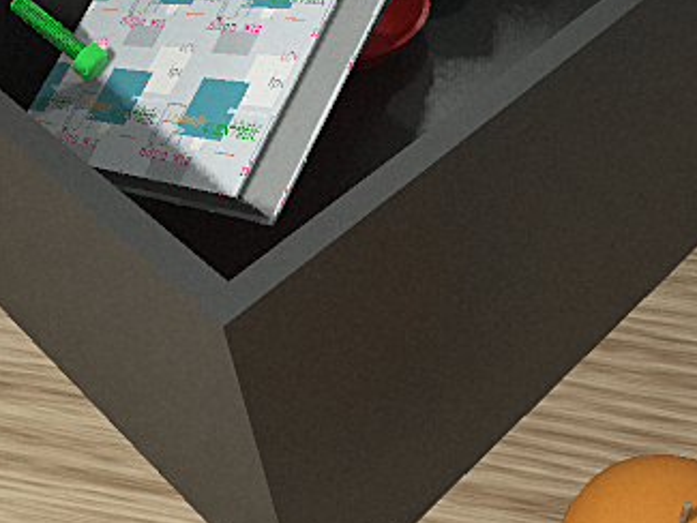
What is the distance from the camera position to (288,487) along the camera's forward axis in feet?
0.996

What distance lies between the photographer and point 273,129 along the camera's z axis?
35.1cm

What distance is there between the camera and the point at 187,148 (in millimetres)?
367

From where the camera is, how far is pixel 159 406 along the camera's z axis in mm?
339

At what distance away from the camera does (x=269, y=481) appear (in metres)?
0.293

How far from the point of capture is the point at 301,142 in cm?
36.2

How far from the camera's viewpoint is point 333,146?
0.509 m

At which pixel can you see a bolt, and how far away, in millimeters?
(82, 54), 407 millimeters

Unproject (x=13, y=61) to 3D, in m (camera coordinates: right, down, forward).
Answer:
(-0.161, -0.096, 0.521)

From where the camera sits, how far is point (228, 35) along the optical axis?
1.259 ft
